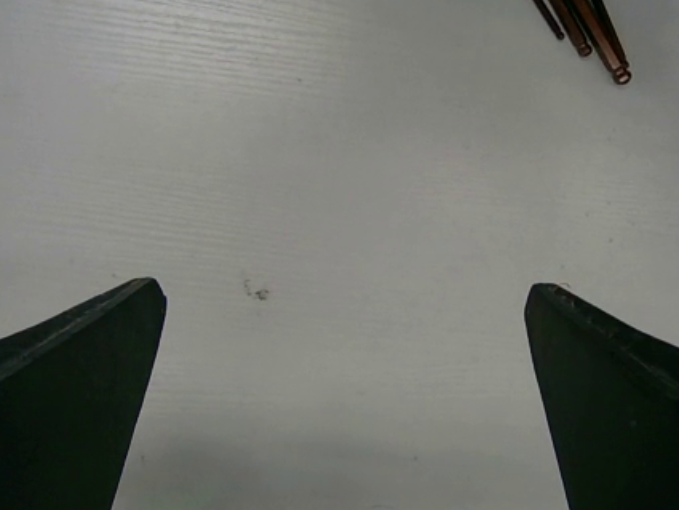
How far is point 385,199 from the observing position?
380mm

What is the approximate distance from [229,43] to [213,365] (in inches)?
7.38

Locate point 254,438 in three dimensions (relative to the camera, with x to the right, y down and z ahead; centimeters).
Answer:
(-5.0, 10.9, 37.9)

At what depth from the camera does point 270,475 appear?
0.382m

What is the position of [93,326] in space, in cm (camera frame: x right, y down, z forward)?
(-4.5, 1.3, 11.6)

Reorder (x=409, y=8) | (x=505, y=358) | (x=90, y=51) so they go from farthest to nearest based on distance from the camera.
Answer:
(x=505, y=358) → (x=409, y=8) → (x=90, y=51)

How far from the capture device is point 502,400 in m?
0.401

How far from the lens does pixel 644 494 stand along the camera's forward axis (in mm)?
88

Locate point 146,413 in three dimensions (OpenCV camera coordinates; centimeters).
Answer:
(-11.1, 9.1, 36.8)

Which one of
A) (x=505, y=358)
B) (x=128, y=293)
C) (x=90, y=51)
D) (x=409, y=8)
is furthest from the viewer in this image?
(x=505, y=358)

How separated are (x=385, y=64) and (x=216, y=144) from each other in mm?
113

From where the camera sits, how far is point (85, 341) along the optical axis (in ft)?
0.370

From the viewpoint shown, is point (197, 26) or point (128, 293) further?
point (197, 26)

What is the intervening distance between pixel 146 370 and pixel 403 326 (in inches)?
10.16

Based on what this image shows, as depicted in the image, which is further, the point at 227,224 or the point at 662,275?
the point at 662,275

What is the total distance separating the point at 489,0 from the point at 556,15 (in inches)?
1.81

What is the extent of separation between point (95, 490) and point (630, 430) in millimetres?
94

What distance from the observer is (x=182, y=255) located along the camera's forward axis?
365 millimetres

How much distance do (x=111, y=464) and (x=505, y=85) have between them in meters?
0.335

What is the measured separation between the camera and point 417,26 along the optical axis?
1.231ft

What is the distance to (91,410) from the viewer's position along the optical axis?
117mm

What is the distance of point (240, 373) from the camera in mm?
375

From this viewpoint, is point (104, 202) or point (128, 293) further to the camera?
point (104, 202)
